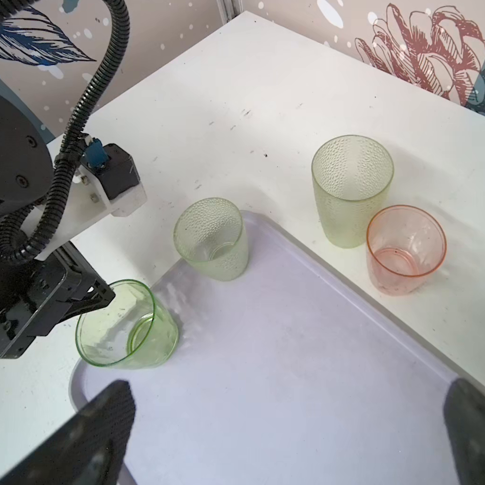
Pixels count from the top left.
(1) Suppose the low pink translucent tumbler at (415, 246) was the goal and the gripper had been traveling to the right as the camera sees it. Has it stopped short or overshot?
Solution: stopped short
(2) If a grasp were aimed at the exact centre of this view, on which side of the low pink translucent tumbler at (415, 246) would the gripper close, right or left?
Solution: left
